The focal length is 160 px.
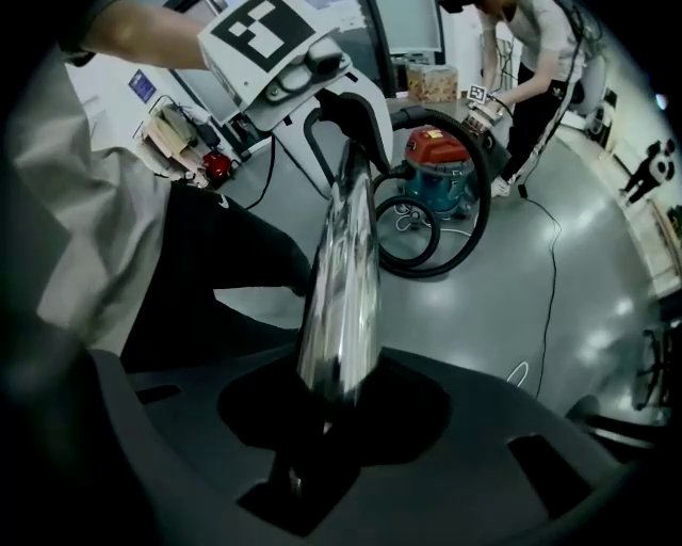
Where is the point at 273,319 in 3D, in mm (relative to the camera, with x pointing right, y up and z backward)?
(-364, -299, -889)

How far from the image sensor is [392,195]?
1.00 metres

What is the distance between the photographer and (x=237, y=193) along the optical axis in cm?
173.6

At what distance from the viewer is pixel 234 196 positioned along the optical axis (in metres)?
1.72

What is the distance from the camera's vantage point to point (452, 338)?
59.5cm

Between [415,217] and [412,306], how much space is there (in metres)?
0.45

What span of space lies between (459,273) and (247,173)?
8.392ft

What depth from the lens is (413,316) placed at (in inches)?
27.27

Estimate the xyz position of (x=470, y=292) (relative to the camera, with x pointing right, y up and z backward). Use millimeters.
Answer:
(640, -118, -640)

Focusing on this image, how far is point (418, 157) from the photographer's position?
0.55 metres

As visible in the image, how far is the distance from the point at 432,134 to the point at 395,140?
105.8 centimetres

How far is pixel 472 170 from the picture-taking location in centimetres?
49.6

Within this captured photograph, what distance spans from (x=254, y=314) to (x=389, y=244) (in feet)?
3.00

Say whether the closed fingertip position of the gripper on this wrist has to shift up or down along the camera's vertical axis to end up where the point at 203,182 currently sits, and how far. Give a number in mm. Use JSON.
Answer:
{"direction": "up", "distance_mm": 1259}

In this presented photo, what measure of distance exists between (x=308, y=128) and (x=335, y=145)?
1816 mm

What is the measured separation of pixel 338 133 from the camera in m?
1.61

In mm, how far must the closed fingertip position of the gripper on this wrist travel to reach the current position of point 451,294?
795

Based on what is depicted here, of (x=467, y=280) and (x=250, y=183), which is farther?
(x=250, y=183)

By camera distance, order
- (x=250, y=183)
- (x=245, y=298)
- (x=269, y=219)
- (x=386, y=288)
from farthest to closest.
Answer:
(x=250, y=183), (x=269, y=219), (x=245, y=298), (x=386, y=288)

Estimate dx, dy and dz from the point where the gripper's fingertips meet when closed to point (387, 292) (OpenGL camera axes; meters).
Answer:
(0.262, -0.070, -0.675)

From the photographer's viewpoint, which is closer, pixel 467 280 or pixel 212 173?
pixel 467 280

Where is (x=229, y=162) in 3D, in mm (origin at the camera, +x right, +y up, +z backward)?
(-1543, 1532, -1868)

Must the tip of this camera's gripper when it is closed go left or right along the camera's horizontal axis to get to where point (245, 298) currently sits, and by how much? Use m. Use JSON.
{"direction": "left", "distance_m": 0.614}

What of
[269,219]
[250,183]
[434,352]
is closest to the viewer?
[434,352]

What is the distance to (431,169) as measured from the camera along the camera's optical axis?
1.791 ft

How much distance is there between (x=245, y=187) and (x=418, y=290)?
6.915 ft

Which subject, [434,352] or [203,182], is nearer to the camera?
[434,352]
